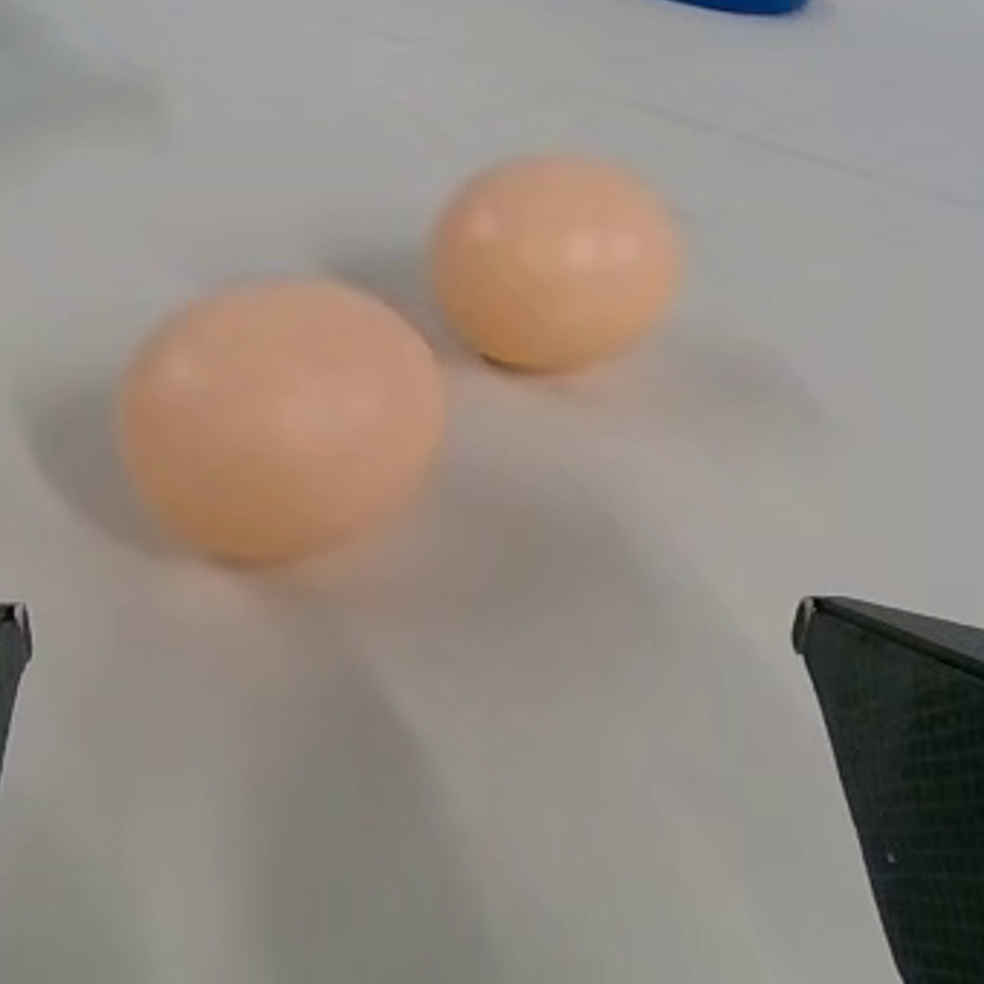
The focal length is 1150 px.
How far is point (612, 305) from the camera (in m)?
0.21
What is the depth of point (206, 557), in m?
0.19
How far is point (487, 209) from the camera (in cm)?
21.2
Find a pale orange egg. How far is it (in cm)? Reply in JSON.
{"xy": [279, 418], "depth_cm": 16.3}
